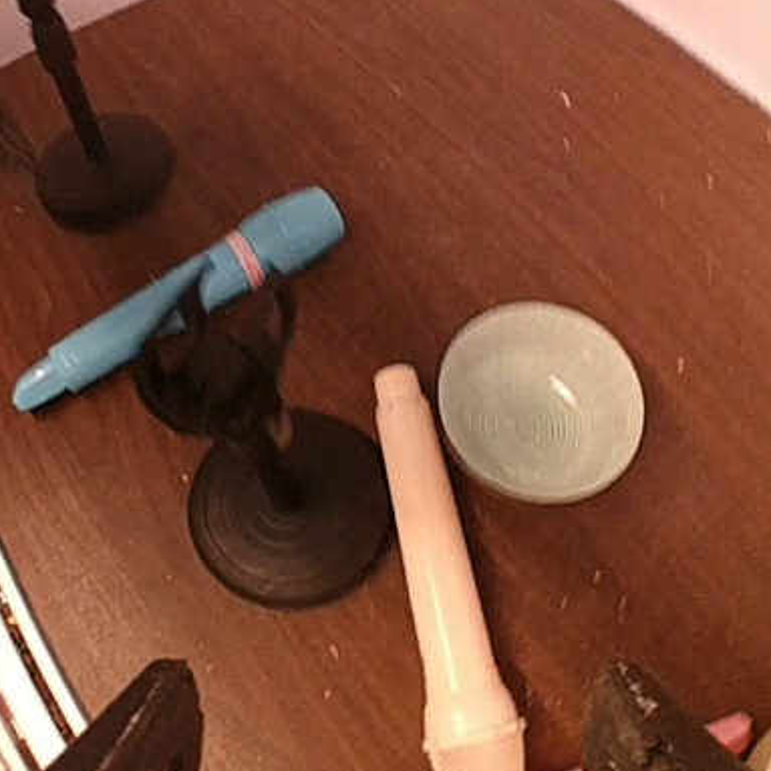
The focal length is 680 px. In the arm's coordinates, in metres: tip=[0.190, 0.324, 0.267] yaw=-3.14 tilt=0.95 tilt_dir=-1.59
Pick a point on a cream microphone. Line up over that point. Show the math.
Cream microphone: pixel (476, 725)
Going straight down, the gripper lands at: (378, 698)
Gap right in the image ≈ 0.043 m
Gap up in the image ≈ -0.015 m
Image right, in the arm's axes = (cos(yaw), sin(yaw)) = (cos(-3.14), sin(-3.14)) = (-1.000, -0.002)
Image up, in the arm's axes = (-sin(yaw), cos(yaw)) = (0.002, -1.000)
Move = gap right × image right + gap up × image up = 0.043 × (-1.000, -0.002) + (-0.015) × (0.002, -1.000) = (-0.043, 0.015) m
Target = tip + move = (0.190, 0.324) + (-0.043, 0.015) = (0.147, 0.339) m
Length of the move = √((-0.043)² + 0.015²) = 0.046 m
Lined up before moving (within 0.02 m)? 0.046 ≥ 0.02, so no
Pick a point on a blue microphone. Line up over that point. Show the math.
Blue microphone: pixel (296, 228)
Going straight down, the gripper lands at: (378, 698)
Gap right in the image ≈ -0.049 m
Gap up in the image ≈ 0.267 m
Image right, in the arm's axes = (cos(yaw), sin(yaw)) = (cos(-3.14), sin(-3.14)) = (-1.000, -0.002)
Image up, in the arm's axes = (-sin(yaw), cos(yaw)) = (0.002, -1.000)
Move = gap right × image right + gap up × image up = -0.049 × (-1.000, -0.002) + 0.267 × (0.002, -1.000) = (0.050, -0.267) m
Target = tip + move = (0.190, 0.324) + (0.050, -0.267) = (0.240, 0.057) m
Length of the move = √(0.050² + (-0.267)²) = 0.272 m
Lined up before moving (within 0.02 m)? 0.272 ≥ 0.02, so no
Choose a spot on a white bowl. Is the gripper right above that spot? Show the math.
White bowl: pixel (538, 389)
Going straight down, the gripper lands at: (378, 698)
Gap right in the image ≈ 0.091 m
Gap up in the image ≈ 0.164 m
Image right, in the arm's axes = (cos(yaw), sin(yaw)) = (cos(-3.14), sin(-3.14)) = (-1.000, -0.002)
Image up, in the arm's axes = (-sin(yaw), cos(yaw)) = (0.002, -1.000)
Move = gap right × image right + gap up × image up = 0.091 × (-1.000, -0.002) + 0.164 × (0.002, -1.000) = (-0.091, -0.164) m
Target = tip + move = (0.190, 0.324) + (-0.091, -0.164) = (0.099, 0.160) m
Length of the move = √((-0.091)² + (-0.164)²) = 0.188 m
Lined up (within 0.02 m)? 0.188 ≥ 0.02, so no
